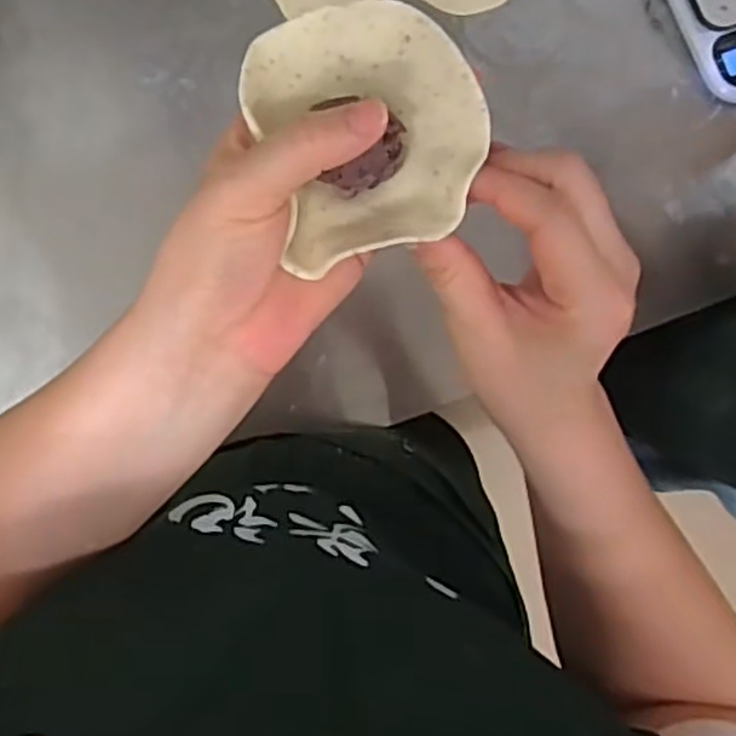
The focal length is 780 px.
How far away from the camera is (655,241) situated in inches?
27.05

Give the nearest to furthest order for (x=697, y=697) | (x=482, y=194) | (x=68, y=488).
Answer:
(x=482, y=194), (x=68, y=488), (x=697, y=697)

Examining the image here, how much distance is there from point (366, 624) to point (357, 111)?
19.2 cm

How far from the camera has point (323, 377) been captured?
65.5 cm

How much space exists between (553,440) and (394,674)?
109mm

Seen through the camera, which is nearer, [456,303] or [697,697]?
[456,303]

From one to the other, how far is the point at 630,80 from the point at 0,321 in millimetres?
573

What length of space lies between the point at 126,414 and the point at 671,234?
0.543m

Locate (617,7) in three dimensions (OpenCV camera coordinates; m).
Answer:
(0.219, -0.319, 0.661)

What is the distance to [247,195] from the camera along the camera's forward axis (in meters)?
0.249

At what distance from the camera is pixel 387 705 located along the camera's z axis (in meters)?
0.284

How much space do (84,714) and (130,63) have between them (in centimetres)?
52.9

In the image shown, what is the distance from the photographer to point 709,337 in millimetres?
699

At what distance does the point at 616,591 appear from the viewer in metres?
0.369

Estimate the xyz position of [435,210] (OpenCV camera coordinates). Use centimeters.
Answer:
(2.3, -5.8, 27.7)

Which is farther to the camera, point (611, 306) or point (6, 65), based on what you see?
point (6, 65)

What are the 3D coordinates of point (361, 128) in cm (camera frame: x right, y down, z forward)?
(-0.2, -8.0, 25.0)

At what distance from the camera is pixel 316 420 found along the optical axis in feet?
2.141

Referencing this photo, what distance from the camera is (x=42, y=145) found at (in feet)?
2.052

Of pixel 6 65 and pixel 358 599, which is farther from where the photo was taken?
pixel 6 65

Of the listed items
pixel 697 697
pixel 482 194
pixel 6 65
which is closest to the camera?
pixel 482 194

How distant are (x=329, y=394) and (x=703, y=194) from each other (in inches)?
14.35

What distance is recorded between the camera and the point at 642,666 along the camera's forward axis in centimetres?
37.7
